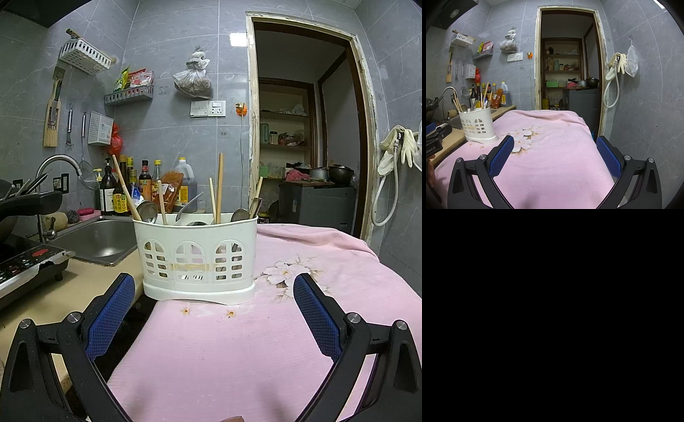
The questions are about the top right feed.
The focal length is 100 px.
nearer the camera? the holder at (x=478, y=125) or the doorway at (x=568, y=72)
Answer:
The holder
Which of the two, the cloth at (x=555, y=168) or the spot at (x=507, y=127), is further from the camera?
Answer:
The spot at (x=507, y=127)
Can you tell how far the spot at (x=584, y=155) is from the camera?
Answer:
23.9 cm
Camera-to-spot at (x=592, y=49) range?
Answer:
147.4 cm
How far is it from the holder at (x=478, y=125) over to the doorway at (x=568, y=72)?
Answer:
217.5 cm
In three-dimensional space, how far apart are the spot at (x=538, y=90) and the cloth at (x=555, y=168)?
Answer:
84.8 cm
